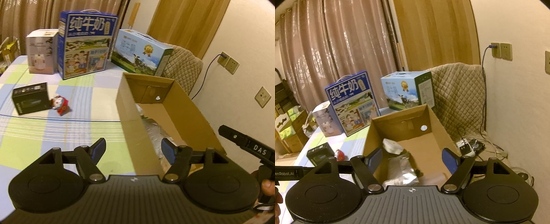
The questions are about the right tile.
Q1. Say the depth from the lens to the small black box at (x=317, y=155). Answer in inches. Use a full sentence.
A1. In this image, the depth of the small black box at (x=317, y=155) is roughly 16.7in.

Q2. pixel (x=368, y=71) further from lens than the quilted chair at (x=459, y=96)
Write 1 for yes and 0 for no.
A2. 1

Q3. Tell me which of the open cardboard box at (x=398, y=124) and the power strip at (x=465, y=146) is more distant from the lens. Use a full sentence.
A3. Between the power strip at (x=465, y=146) and the open cardboard box at (x=398, y=124), the one that lies farther from the camera is the power strip.

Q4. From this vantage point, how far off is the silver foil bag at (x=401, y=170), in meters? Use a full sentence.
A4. From the viewpoint of this photo, the silver foil bag at (x=401, y=170) is 0.305m away.

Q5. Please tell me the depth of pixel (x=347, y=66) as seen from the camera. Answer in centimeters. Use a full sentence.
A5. Pixel (x=347, y=66) appears at a camera distance of 146.1cm.

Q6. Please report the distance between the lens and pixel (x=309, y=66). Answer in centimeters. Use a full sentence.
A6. Pixel (x=309, y=66) lies at roughly 131.3cm from the camera.

